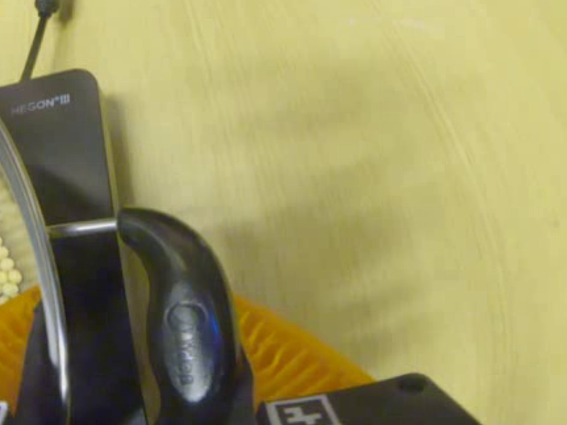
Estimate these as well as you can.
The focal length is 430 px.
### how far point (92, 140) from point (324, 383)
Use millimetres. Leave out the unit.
153

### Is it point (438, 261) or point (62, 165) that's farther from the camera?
point (438, 261)

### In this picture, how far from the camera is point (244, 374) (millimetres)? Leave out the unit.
100

